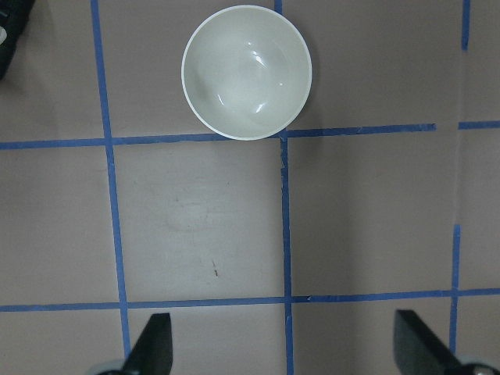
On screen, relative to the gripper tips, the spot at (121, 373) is lower.
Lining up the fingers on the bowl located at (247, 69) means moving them 22mm to the left and 178mm up.
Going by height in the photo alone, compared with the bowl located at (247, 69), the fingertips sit lower.
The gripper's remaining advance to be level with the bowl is 343mm.
